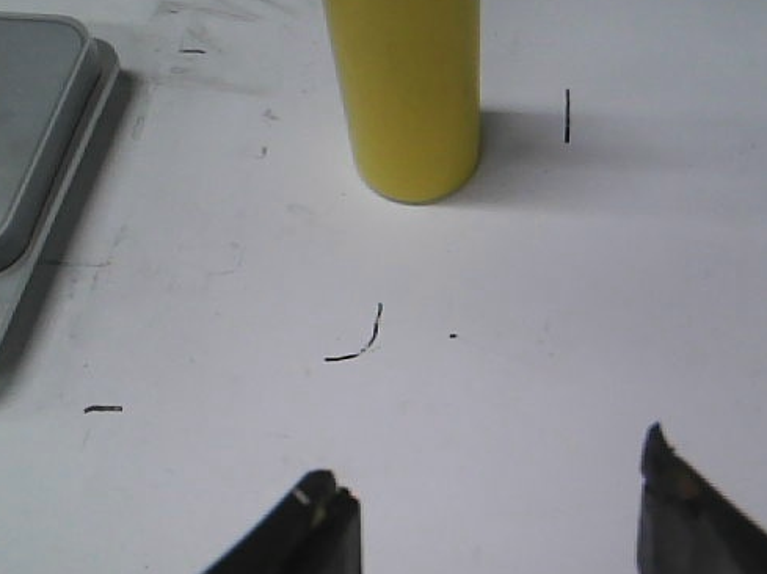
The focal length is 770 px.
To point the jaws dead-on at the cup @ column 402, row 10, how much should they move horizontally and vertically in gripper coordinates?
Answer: Left 3.2 centimeters / up 7.4 centimeters
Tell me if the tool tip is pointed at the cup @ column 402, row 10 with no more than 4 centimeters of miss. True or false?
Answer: False
